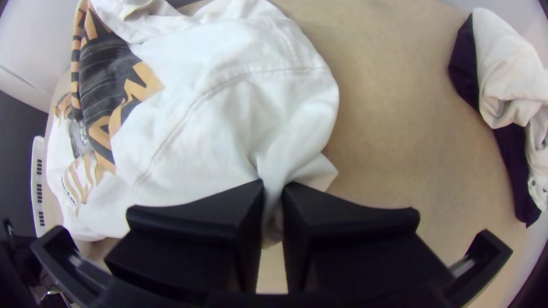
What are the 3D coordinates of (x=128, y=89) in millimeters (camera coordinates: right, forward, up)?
(-167, 174, 47)

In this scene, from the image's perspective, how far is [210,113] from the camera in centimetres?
9.5

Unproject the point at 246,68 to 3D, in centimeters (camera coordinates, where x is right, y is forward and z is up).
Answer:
(-1.5, 10.1, 3.4)

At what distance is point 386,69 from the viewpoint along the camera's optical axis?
15.3cm

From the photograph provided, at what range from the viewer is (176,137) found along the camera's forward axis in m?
0.099

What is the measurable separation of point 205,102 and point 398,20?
0.716 ft

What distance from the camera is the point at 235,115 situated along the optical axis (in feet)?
0.315

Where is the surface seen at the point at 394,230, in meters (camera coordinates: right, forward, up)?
(0.029, 0.036, -0.024)

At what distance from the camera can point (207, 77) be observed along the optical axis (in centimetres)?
9.8

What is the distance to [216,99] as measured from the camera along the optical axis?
0.095m

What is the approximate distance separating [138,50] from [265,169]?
0.771ft

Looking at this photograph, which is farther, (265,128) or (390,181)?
(390,181)

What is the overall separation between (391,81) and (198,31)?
0.167 meters

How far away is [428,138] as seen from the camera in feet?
0.432

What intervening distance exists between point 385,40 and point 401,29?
0.105 ft

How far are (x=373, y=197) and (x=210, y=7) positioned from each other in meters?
0.258

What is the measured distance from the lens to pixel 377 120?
145mm

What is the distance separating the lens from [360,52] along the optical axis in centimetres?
16.1

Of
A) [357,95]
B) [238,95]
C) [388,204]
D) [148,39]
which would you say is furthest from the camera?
[148,39]

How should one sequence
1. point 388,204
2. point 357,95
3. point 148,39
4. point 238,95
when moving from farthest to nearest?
point 148,39 → point 357,95 → point 388,204 → point 238,95

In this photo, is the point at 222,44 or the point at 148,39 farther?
the point at 148,39

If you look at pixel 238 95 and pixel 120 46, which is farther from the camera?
pixel 120 46
